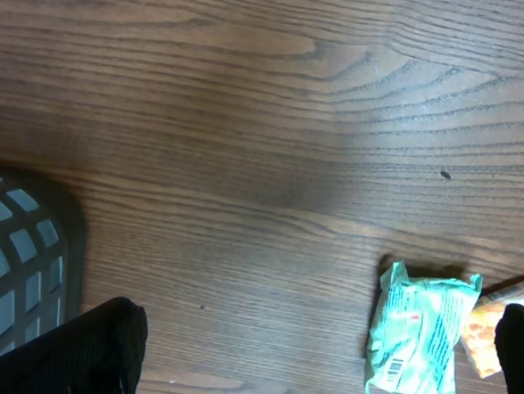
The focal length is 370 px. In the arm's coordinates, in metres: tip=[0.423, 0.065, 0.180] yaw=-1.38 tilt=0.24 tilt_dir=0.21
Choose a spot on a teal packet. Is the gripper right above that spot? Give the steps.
Teal packet: at (425, 304)
Spot straight below the gripper: (317, 183)
Gap right in the picture ≈ 0.080 m
Gap up in the picture ≈ -0.084 m
Picture right, in the arm's axes = (cos(yaw), sin(yaw)) = (cos(-1.38), sin(-1.38)) = (0.190, -0.982)
Picture up, in the arm's axes = (-sin(yaw), cos(yaw)) = (0.982, 0.190)
Move = gap right × picture right + gap up × picture up = 0.080 × (0.190, -0.982) + (-0.084) × (0.982, 0.190) = (-0.067, -0.095) m
New position = tip + move = (0.423, 0.065) + (-0.067, -0.095) = (0.356, -0.030) m
Length of the move = √((-0.067)² + (-0.095)²) = 0.116 m
Lined up (within 0.02 m)? 0.116 ≥ 0.02, so no
